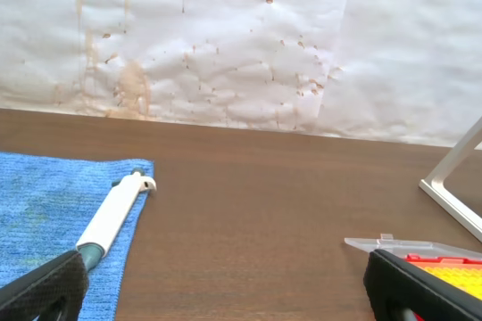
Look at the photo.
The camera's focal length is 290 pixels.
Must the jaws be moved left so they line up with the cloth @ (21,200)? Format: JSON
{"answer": true}
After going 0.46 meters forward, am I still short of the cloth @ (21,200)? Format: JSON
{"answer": false}
